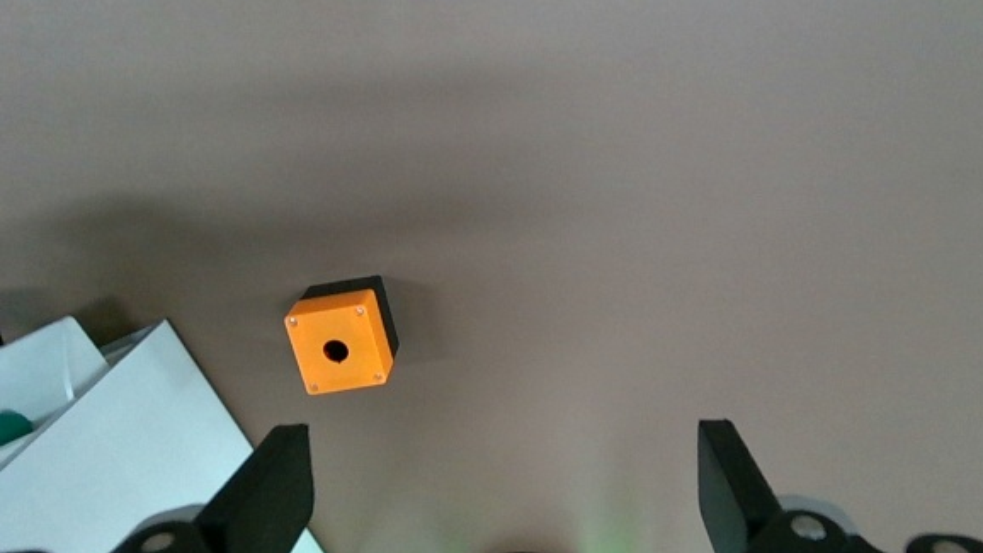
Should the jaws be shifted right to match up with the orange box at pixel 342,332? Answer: no
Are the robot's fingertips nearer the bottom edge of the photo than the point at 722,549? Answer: no
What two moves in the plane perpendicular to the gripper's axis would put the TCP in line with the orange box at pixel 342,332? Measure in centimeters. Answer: 16.1 centimeters to the left, 10.6 centimeters down
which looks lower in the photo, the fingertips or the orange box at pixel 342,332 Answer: the fingertips
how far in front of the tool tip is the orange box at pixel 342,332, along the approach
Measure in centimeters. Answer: 39.0 centimeters
